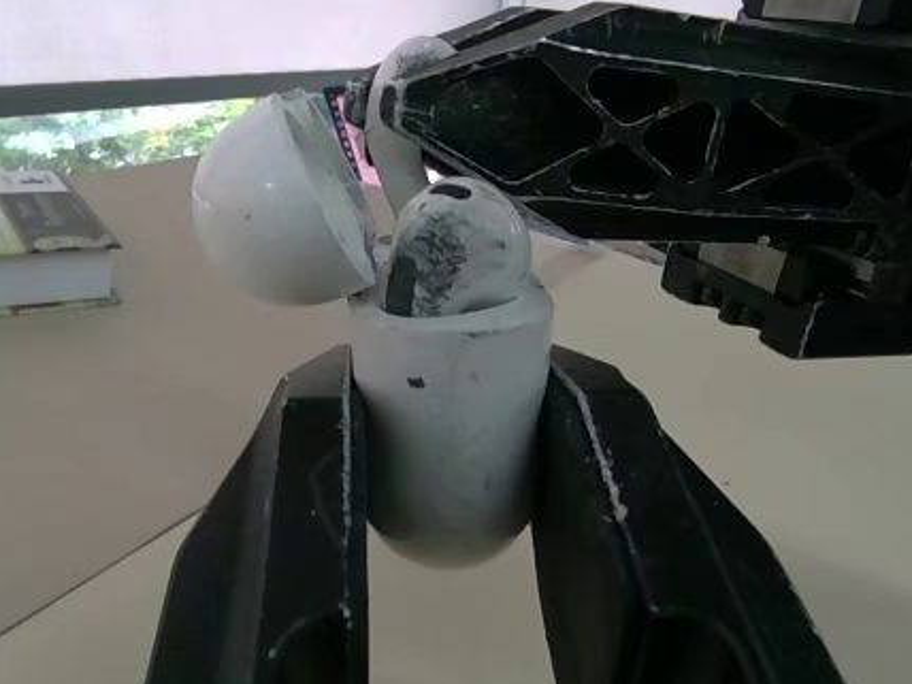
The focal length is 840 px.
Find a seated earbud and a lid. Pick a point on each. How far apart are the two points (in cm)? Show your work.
Seated earbud: pixel (446, 254), depth ≈ 8.0 cm
Lid: pixel (282, 201), depth ≈ 7.7 cm
Offset across the image ≈ 1.6 cm
Depth offset = 8.0 - 7.7 = 0.3 cm
Distance = √(offset across the image² + depth offset²) = √(1.6² + 0.3²) = 1.6 cm
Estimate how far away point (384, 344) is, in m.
0.079
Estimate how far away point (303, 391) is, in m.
0.082
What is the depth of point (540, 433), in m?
0.085
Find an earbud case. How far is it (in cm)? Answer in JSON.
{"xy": [442, 471], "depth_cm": 8.0}
